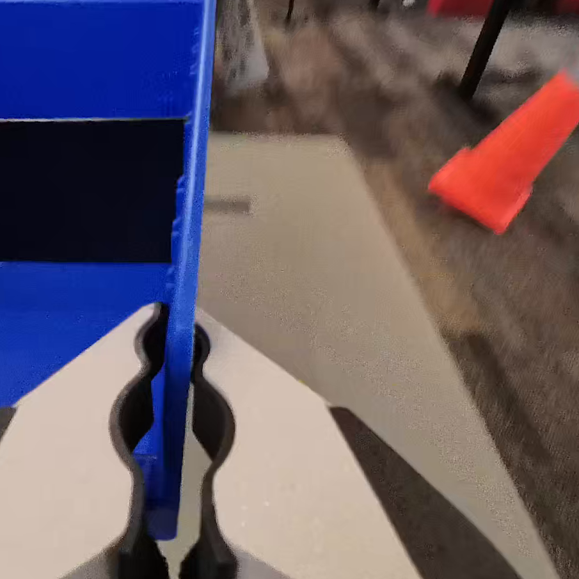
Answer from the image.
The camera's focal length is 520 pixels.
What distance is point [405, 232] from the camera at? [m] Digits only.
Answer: 1.89
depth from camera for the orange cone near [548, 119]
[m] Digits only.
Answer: 1.83
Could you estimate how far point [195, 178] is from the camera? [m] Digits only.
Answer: 0.15
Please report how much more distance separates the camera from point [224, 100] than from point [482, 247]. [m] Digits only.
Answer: 0.75
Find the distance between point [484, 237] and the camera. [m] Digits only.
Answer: 1.93
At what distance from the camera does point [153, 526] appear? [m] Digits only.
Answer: 0.13
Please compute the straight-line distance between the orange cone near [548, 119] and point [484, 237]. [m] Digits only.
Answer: 0.36
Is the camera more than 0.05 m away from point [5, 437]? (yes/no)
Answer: yes
